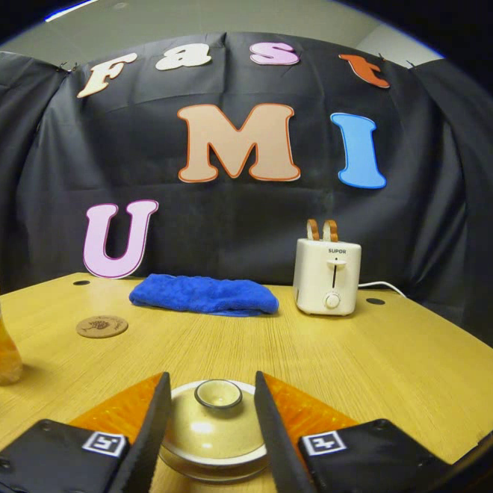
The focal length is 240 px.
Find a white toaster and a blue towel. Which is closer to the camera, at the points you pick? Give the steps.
White toaster: pixel (329, 272), depth ≈ 45.1 cm
Blue towel: pixel (204, 295), depth ≈ 54.1 cm
Compare the depths: 45.1 < 54.1
Answer: white toaster
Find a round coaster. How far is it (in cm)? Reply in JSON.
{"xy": [101, 326], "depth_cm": 39.5}
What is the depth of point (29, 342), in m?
0.297
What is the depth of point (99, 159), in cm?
73.7
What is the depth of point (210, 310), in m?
0.501
